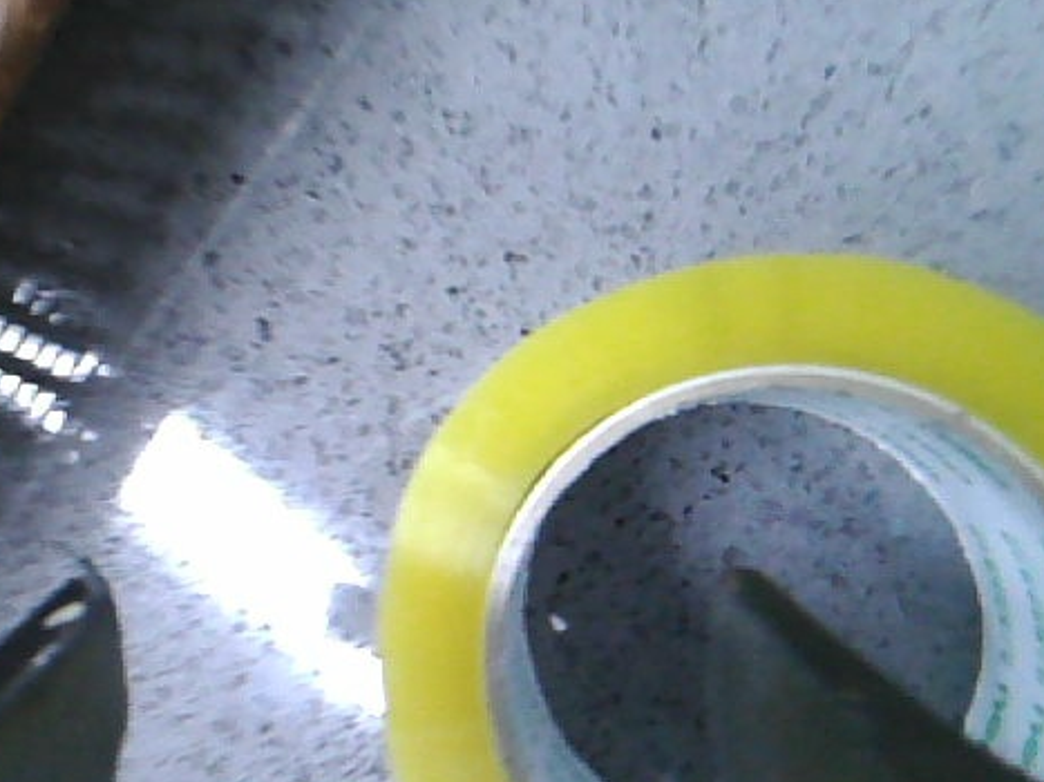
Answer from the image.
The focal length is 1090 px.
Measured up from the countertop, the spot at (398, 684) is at 4.4 centimeters.
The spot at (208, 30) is 0.0 centimeters above the countertop.
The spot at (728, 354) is 4.1 centimeters above the countertop.
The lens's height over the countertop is 19.3 centimeters.
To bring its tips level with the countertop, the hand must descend 7.6 centimeters.
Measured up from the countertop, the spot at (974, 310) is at 4.0 centimeters.
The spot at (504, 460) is 4.4 centimeters above the countertop.
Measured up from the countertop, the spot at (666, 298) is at 4.2 centimeters.
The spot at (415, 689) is 4.4 centimeters above the countertop.
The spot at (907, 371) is 4.0 centimeters above the countertop.
